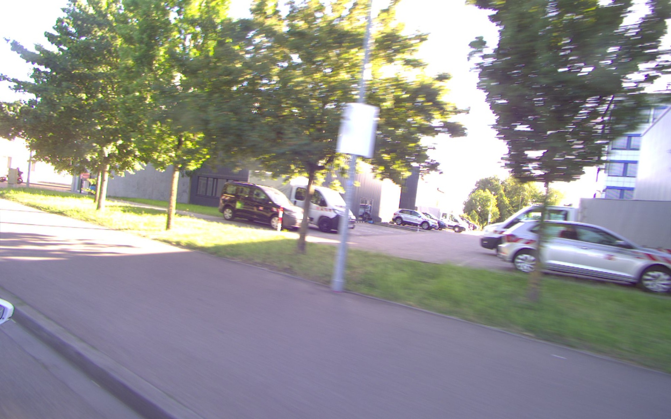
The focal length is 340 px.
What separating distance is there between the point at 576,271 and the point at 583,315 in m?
3.63

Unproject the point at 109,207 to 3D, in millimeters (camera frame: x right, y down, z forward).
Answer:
(-10089, -479, 15262)

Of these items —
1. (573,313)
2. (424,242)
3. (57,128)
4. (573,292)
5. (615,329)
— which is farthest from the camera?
(424,242)

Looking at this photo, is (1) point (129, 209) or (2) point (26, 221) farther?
(1) point (129, 209)

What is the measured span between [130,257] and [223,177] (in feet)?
76.4

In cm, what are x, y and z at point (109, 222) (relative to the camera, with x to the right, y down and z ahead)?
(-725, 13, 1098)

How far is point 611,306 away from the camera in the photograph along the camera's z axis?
5.88 m

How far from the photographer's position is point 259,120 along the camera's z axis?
6454 mm

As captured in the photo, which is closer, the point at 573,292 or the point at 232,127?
the point at 232,127

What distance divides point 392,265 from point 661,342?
4.63m

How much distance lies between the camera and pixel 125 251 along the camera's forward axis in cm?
725

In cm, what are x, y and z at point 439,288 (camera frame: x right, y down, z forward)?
(186, 122, 627)

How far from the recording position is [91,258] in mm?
6279

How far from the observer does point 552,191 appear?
5558mm

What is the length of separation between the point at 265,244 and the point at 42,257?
4500mm

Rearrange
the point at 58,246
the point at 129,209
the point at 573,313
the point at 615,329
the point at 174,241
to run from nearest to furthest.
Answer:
the point at 615,329 → the point at 573,313 → the point at 58,246 → the point at 174,241 → the point at 129,209

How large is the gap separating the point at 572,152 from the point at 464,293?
8.55 feet

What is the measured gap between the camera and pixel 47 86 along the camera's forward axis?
1116 cm

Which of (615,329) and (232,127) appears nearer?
(615,329)

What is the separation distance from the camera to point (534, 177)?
5.46 metres

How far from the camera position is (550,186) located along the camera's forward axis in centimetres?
557

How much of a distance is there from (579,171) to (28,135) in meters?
14.6

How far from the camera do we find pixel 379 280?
6542 mm
